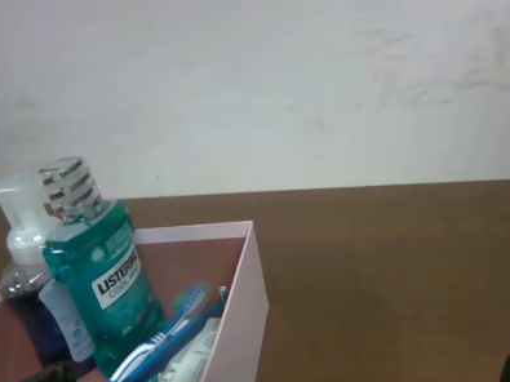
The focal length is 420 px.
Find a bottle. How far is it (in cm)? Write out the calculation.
Position in the image: (92, 256)
Opposite edges: (59, 160), (129, 351)
Size in pixels = sqrt((129 - 59)**2 + (351 - 160)**2) = 203 px
True size ~ 15.5 cm
Distance = focal length * true size / size in pixels = 420 * 15.5 / 203 = 32.1 cm
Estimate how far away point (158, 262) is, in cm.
37.6
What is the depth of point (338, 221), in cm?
53.7
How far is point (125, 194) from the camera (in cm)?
70.5
